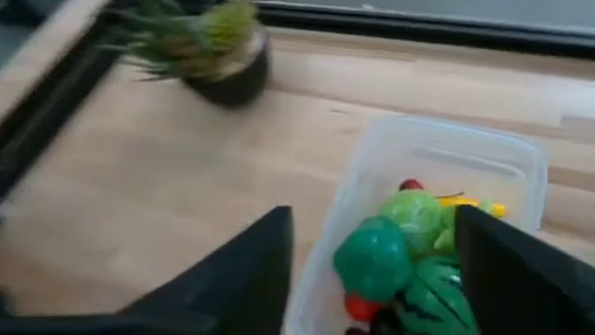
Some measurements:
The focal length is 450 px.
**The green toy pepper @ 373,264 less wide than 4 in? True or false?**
True

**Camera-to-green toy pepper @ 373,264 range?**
The depth is 10.6 in.

